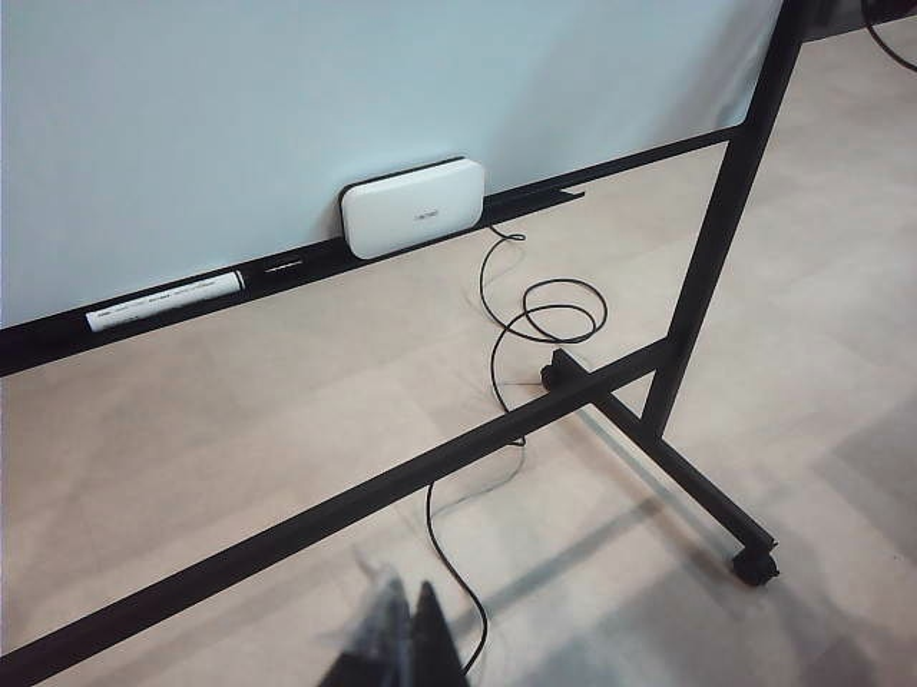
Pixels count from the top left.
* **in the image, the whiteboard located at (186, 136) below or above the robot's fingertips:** Above.
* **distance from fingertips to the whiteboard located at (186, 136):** 42.6 centimetres.
